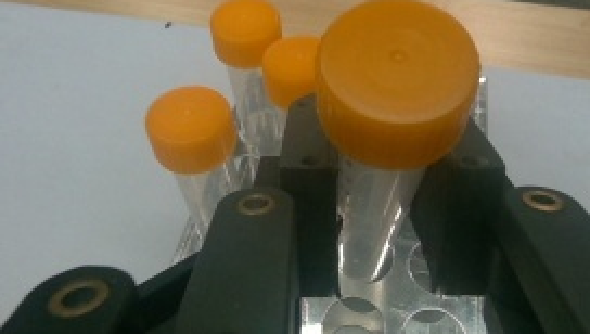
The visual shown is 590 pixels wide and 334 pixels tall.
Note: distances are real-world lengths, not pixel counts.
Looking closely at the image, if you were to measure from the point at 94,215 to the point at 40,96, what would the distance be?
0.104 meters

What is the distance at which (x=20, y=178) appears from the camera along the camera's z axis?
0.275 metres

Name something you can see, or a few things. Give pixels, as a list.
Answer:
- orange-capped tube [389,146]

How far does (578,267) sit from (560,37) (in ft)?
1.110

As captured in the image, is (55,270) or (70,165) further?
(70,165)

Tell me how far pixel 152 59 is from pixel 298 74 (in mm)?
223

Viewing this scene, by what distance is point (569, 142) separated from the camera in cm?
25.8

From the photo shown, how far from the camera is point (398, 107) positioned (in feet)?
0.190

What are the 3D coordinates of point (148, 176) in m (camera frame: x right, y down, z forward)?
(-0.079, 0.005, 0.268)

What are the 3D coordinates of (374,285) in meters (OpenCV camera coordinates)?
(0.025, 0.036, 0.146)

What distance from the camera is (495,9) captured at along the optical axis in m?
0.354

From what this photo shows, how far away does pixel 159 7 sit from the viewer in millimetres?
385

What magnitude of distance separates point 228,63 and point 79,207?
15.8 cm

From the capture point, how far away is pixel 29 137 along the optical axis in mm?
291

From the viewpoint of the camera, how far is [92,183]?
0.882ft

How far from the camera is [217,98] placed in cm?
12.0

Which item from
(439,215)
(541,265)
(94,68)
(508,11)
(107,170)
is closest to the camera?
(541,265)

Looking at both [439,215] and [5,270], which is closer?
[439,215]
